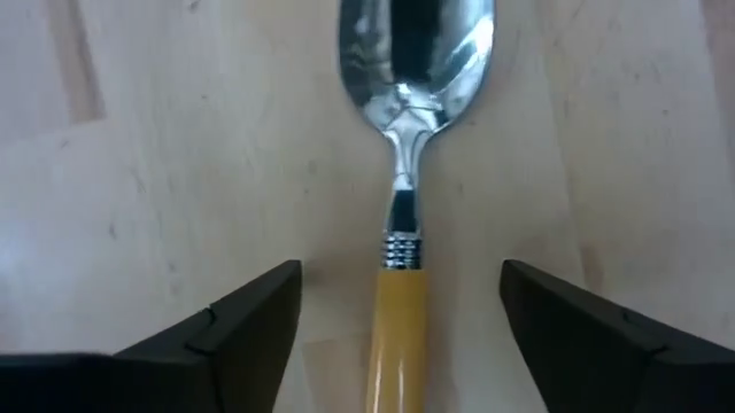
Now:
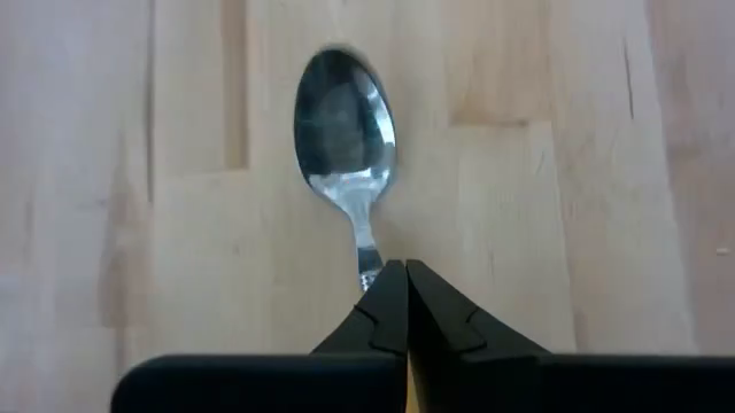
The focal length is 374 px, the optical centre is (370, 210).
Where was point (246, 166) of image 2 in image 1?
[101, 116]
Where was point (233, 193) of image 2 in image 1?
[92, 155]
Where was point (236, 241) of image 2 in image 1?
[109, 220]
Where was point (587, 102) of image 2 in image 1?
out of view
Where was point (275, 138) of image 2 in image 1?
[133, 67]
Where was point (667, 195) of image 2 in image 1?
[704, 62]
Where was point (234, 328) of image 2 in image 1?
[132, 334]
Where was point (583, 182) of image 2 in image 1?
[579, 63]
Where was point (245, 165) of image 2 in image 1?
[100, 115]
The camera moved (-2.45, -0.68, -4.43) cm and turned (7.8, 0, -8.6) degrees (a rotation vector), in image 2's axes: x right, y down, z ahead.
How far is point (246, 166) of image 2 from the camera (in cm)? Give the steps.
Same point in image 1: (101, 116)
Lens distortion: small
With the camera's turn undone = (101, 116) rotated by (-7.8, 0, 8.6) degrees = (122, 131)
Shift in x = 122 − 246 = -124 px
Pixels from centre = 122 − 370 = -248 px
Depth = (focal length × move right − pixels from centre × move ahead) / shift = (374 × (-2.45) − (-248) × (-4.43)) / (-124) = (-916.3 − 1098.64) / (-124) = -2014.94 / (-124) = 16.2 cm
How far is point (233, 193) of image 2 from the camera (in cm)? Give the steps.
Same point in image 1: (92, 155)
Lens distortion: small
With the camera's turn undone = (92, 155) rotated by (-7.8, 0, 8.6) degrees = (104, 166)
Shift in x = 104 − 233 = -129 px
Pixels from centre = 104 − 370 = -266 px
Depth = (focal length × move right − pixels from centre × move ahead) / shift = (374 × (-2.45) − (-266) × (-4.43)) / (-129) = (-916.3 − 1178.38) / (-129) = -2094.68 / (-129) = 16.2 cm
